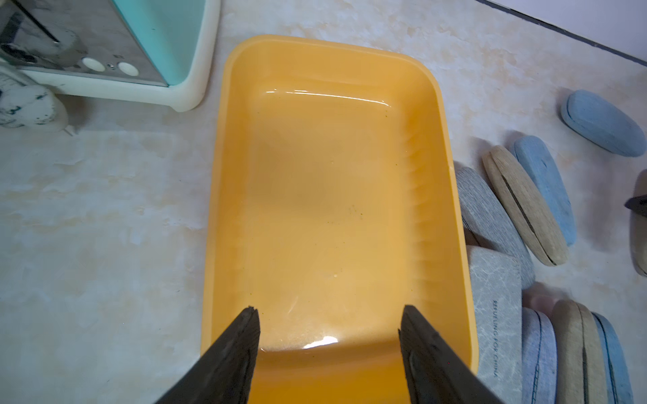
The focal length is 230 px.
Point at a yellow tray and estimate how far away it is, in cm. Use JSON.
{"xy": [335, 241], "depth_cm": 27.1}
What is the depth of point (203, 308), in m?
0.178
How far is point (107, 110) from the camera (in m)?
0.254
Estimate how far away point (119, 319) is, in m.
0.221
